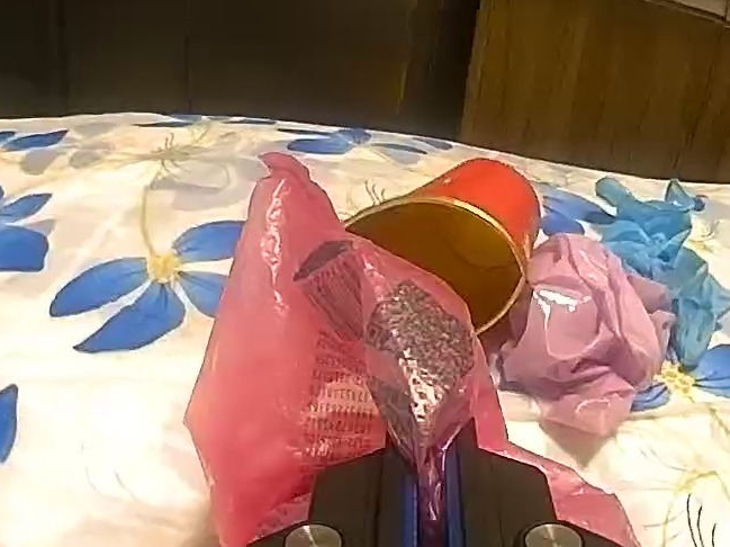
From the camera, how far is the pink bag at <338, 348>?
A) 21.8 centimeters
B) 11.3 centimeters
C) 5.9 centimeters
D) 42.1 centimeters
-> B)
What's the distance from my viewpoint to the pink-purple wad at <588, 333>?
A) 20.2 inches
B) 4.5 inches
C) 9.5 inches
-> C)
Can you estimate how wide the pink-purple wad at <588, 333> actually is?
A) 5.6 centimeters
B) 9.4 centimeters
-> A)
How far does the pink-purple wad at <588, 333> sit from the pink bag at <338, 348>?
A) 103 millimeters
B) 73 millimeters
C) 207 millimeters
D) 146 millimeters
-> D)
